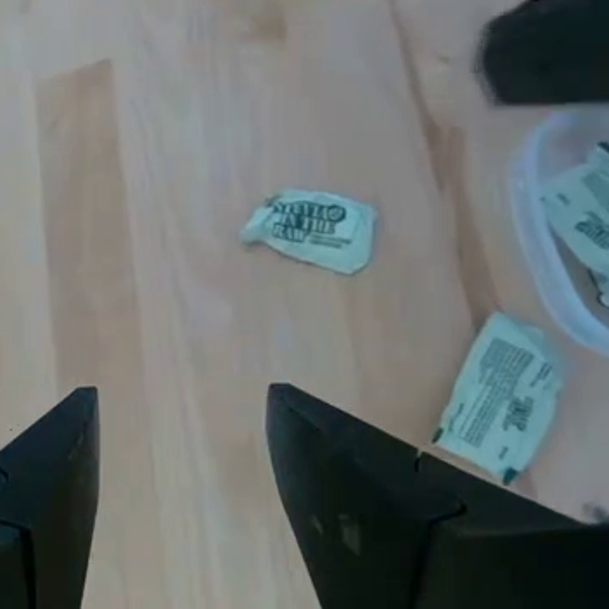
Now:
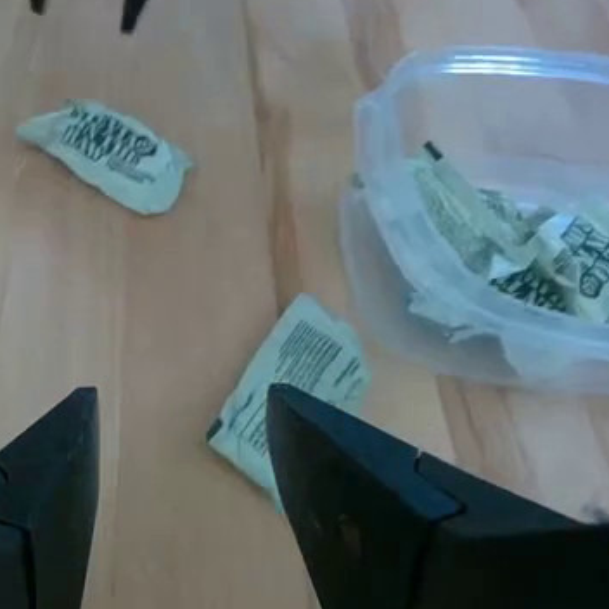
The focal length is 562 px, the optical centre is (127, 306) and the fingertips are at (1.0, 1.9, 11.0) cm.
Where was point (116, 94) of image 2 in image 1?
[302, 166]
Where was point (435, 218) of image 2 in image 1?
out of view
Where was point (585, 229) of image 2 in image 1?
out of view
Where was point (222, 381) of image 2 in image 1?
[437, 394]
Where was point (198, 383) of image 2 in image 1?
[418, 398]
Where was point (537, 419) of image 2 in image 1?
out of view
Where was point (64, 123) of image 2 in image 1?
[271, 221]
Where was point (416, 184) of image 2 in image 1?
[588, 187]
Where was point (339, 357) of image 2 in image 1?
[532, 363]
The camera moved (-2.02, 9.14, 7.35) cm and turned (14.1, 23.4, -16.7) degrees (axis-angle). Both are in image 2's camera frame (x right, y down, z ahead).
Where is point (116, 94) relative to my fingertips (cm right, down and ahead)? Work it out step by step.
Match in image 1: (302, 166)
Lens distortion: small
Without the rotation = (302, 166) rotated by (-14.1, -23.4, 16.7) degrees = (78, 330)
Shift in y = 330 − 94 = 236 px
Pixels from centre = 330 − 306 = 24 px
Depth = (focal length × move down − pixels from centre × move ahead) ÷ shift = (562 × 9.14 − 24 × 7.35) ÷ 236 = (5136.68 − 176.4) ÷ 236 = 4960.28 ÷ 236 = 21.0 cm
Right of the camera = (x − centre x) × depth ÷ focal length = (116 − 127) × 21.0 ÷ 562 = -0.4 cm
Down from the camera = (y − centre y) × depth ÷ focal length = (94 − 306) × 21.0 ÷ 562 = -7.9 cm
From the fingertips = (right, down, depth) − fingertips = (-0.4, -7.9, 21.0) − (1.0, 1.9, 11.0) = (-1.4, -9.8, 10.0) cm
Between the fingers? no
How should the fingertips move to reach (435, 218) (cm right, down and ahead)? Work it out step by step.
Match in image 1: out of view, so can't triangulate
Depth ≈ 18.1 cm
Right of the camera = (x − centre x) × depth ÷ focal length = (435 − 127) × 18.1 ÷ 562 = 9.9 cm
Down from the camera = (y − centre y) × depth ÷ focal length = (218 − 306) × 18.1 ÷ 562 = -2.8 cm
From the fingertips = (right, down, depth) − fingertips = (9.9, -2.8, 18.1) − (1.0, 1.9, 11.0) = (8.9, -4.7, 7.1) cm
Between the fingers? no
